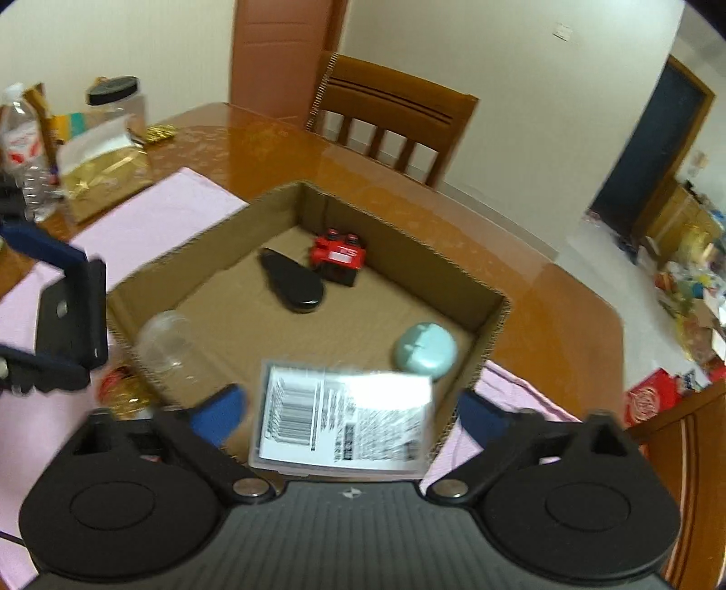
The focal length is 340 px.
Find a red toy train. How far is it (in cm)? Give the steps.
Pixel: (336, 257)
Edges: (312, 248), (363, 263)
Size in pixels = √((363 − 312)² + (263 − 248)²) = 53 px
Actual size ≈ 5.3 cm
Depth = focal length × actual size / size in pixels = 340 × 5.3 / 53 = 34.0 cm
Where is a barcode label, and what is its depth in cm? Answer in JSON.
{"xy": [291, 420], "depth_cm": 13.6}
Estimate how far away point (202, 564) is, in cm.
3.8
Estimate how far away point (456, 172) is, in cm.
188.4
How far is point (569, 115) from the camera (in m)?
1.26
